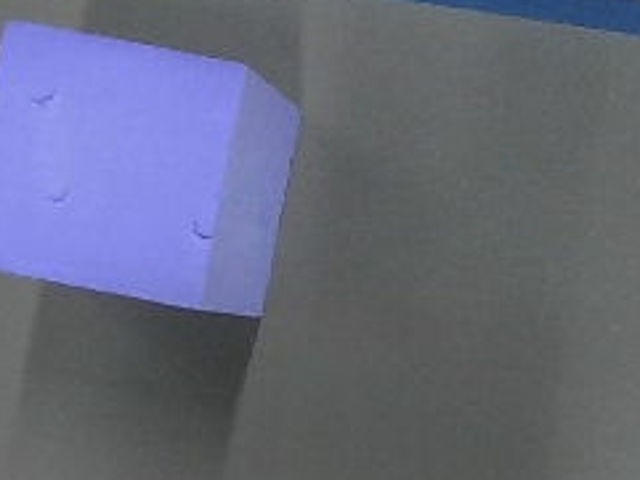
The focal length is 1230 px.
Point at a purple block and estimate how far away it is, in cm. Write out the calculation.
Position in the image: (131, 165)
Opposite edges: (107, 289), (155, 50)
Size in the image = √((155 - 107)² + (289 - 50)²) = 244 px
Physical size ≈ 5.8 cm
Distance = focal length × physical size / size in the image = 1230 × 5.8 / 244 = 29.2 cm
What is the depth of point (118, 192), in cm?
29.0
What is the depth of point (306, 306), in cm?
34.8
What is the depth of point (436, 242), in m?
0.347
